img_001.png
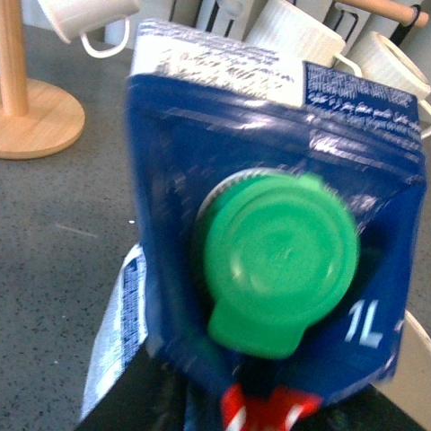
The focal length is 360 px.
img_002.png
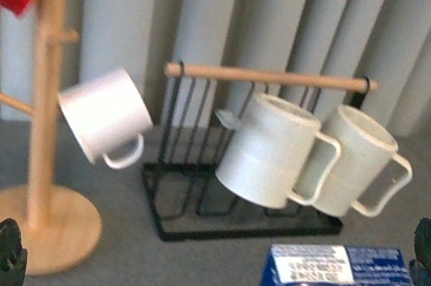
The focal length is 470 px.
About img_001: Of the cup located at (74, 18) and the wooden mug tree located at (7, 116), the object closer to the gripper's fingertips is the cup.
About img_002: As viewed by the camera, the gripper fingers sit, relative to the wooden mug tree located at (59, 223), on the right.
